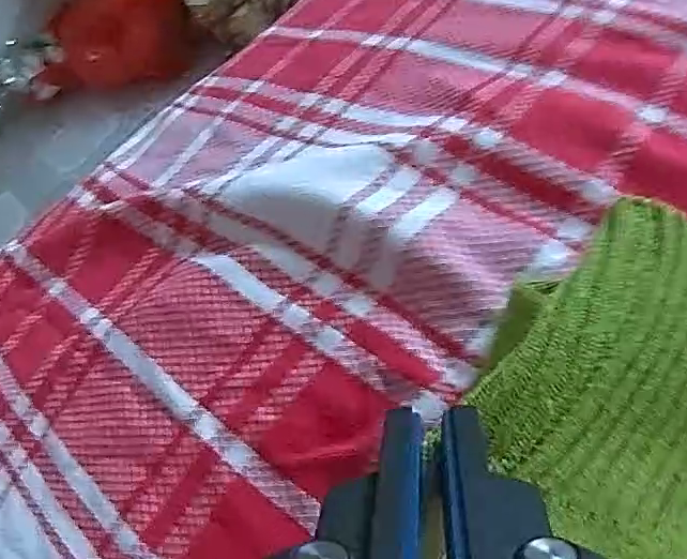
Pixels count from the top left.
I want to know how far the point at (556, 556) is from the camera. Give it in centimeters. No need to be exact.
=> 8
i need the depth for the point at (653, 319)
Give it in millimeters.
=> 163
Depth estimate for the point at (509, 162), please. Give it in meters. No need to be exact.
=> 0.21
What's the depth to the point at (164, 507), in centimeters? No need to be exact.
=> 19
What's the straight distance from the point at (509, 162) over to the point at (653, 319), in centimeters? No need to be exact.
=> 8
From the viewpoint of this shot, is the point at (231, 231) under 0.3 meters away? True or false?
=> True
